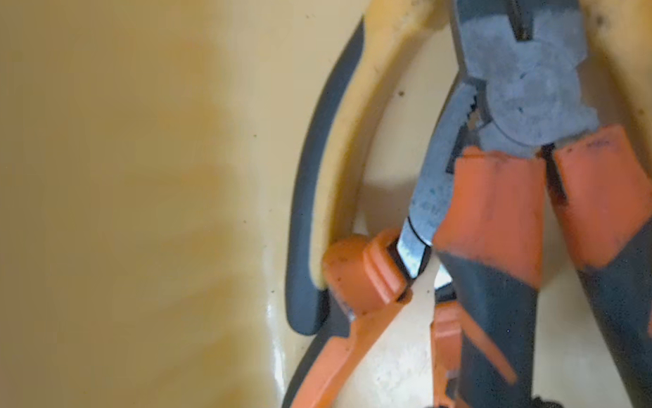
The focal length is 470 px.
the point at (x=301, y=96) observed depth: 13 cm
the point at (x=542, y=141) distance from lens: 8 cm
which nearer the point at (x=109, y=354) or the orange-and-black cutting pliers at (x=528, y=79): the orange-and-black cutting pliers at (x=528, y=79)
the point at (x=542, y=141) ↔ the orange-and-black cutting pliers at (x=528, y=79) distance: 1 cm
